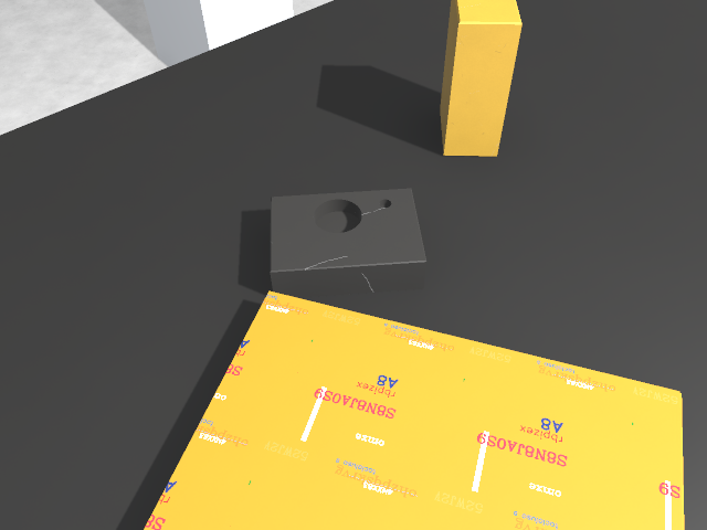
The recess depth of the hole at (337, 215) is 0.008 m.
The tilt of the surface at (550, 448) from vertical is 90 deg.
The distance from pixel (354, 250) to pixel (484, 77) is 0.115 m.
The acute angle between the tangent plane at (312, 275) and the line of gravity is 1 deg.
